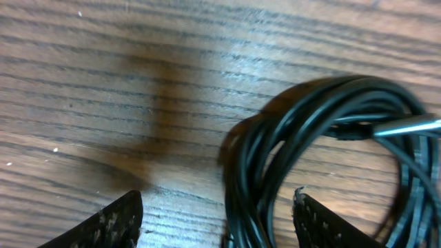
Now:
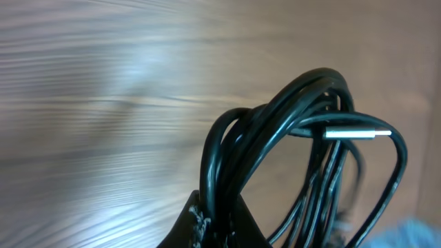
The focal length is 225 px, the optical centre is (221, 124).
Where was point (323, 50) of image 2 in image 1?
out of view
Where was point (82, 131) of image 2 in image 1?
out of view
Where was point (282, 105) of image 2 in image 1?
on the gripper
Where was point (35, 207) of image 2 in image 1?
out of view
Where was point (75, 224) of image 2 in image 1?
out of view
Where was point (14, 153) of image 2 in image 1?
out of view
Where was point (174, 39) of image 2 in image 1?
[305, 10]
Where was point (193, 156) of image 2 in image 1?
out of view
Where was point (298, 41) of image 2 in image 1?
out of view
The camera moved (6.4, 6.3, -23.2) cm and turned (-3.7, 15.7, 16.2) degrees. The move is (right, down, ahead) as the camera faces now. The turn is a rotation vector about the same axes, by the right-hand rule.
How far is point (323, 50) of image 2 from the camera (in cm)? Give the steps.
Match in image 1: out of view, so can't triangulate
Depth ≈ 47.5 cm
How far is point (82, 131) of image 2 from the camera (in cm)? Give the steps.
Match in image 1: out of view, so can't triangulate
Depth ≈ 30.1 cm
